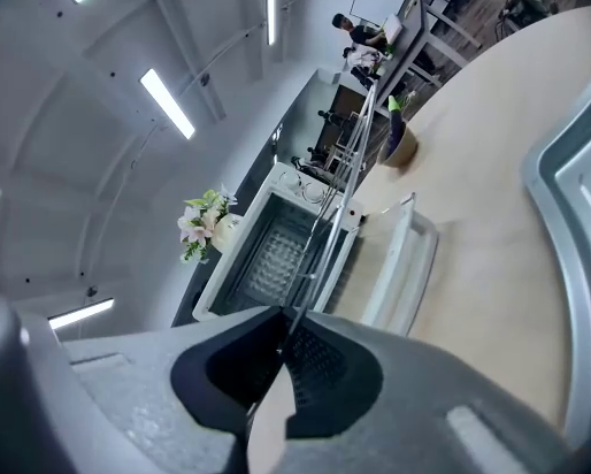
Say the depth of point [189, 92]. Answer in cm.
I'd say 213.2 cm.
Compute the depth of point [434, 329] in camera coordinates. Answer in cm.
I'd say 14.1 cm.
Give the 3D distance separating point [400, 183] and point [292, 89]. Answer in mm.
4791 mm or so.
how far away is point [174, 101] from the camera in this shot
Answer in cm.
Estimated at 147.4 cm.
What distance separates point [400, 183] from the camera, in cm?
It's about 33.3 cm away.
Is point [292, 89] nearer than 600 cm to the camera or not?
yes
